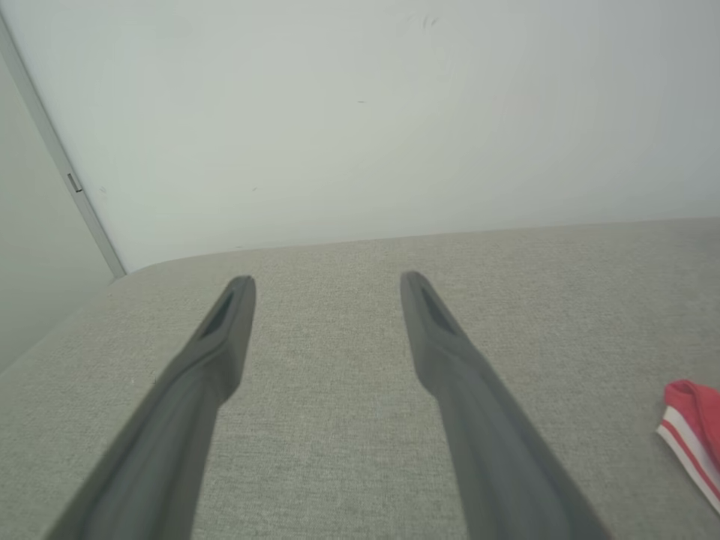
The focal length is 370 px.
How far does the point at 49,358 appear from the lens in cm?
35.9

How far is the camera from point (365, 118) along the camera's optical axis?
578 millimetres

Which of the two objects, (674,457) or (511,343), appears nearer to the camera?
(674,457)

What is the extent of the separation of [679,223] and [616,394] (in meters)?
0.310

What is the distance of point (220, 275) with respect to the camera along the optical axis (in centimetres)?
45.7

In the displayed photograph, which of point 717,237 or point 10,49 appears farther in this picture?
point 10,49

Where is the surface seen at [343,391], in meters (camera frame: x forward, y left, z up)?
(0.263, 0.011, -0.086)

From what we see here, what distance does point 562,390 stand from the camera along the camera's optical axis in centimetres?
24.1

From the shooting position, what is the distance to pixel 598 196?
602 mm

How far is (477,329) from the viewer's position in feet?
0.981

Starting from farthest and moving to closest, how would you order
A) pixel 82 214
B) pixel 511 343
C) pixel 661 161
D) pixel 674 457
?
1. pixel 82 214
2. pixel 661 161
3. pixel 511 343
4. pixel 674 457

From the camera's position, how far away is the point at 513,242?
1.397ft

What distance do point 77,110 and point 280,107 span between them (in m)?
0.377

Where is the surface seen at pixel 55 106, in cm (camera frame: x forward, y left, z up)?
(61.3, 54.6, 29.4)

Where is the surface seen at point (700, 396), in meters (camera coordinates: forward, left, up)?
(0.196, -0.182, -0.068)

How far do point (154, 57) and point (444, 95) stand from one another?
46.3 cm

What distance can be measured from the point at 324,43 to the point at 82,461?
1.854ft

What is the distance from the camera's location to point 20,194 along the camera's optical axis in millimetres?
579

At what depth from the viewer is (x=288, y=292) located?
0.392 metres

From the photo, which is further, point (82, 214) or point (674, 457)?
point (82, 214)

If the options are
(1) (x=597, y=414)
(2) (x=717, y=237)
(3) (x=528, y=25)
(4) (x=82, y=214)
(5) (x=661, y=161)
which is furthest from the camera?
(4) (x=82, y=214)

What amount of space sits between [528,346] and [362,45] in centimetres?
47.6

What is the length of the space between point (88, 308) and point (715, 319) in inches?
25.04
